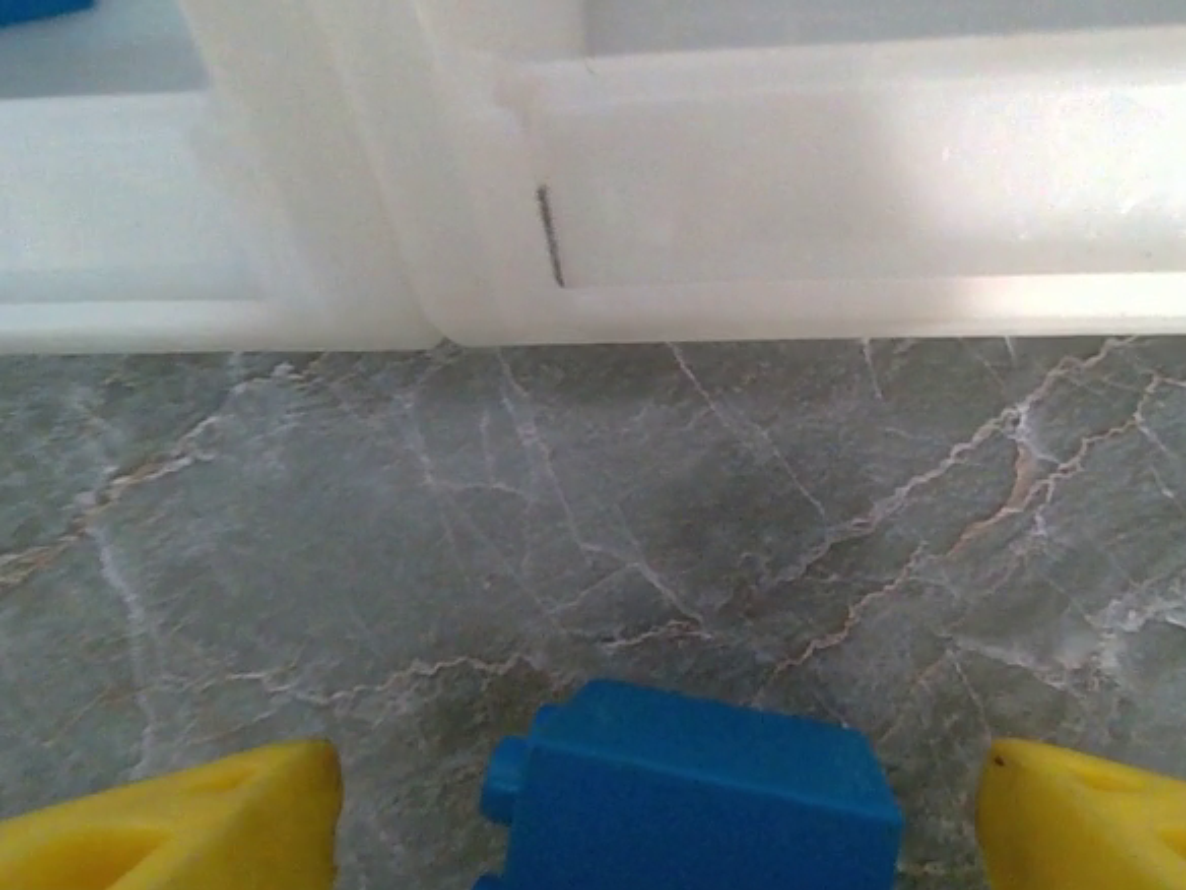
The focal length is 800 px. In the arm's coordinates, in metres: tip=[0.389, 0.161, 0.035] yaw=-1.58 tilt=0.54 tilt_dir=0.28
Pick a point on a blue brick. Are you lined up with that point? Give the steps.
Blue brick: pixel (691, 823)
Spot straight below the gripper: (661, 779)
Error right in the image ≈ 0.005 m
Error up in the image ≈ 0.000 m
Image right, in the arm's axes = (cos(yaw), sin(yaw)) = (cos(-1.58), sin(-1.58)) = (-0.009, -1.000)
Image up, in the arm's axes = (-sin(yaw), cos(yaw)) = (1.000, -0.009)
Move = error right × image right + error up × image up = 0.005 × (-0.009, -1.000) + 0.000 × (1.000, -0.009) = (0.000, -0.005) m
New position = tip + move = (0.389, 0.161) + (0.000, -0.005) = (0.389, 0.156) m
Length of the move = √(0.000² + (-0.005)²) = 0.005 m
Lined up (within 0.02 m)? 0.005 < 0.02, so yes
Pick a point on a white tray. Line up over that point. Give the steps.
White tray: pixel (853, 204)
Spot straight below the gripper: (661, 779)
Error right in the image ≈ 0.021 m
Error up in the image ≈ 0.058 m
Image right, in the arm's axes = (cos(yaw), sin(yaw)) = (cos(-1.58), sin(-1.58)) = (-0.009, -1.000)
Image up, in the arm's axes = (-sin(yaw), cos(yaw)) = (1.000, -0.009)
Move = error right × image right + error up × image up = 0.021 × (-0.009, -1.000) + 0.058 × (1.000, -0.009) = (0.058, -0.022) m
New position = tip + move = (0.389, 0.161) + (0.058, -0.022) = (0.447, 0.139) m
Length of the move = √(0.058² + (-0.022)²) = 0.062 m
Lined up already (within 0.02 m)? 0.062 ≥ 0.02, so no
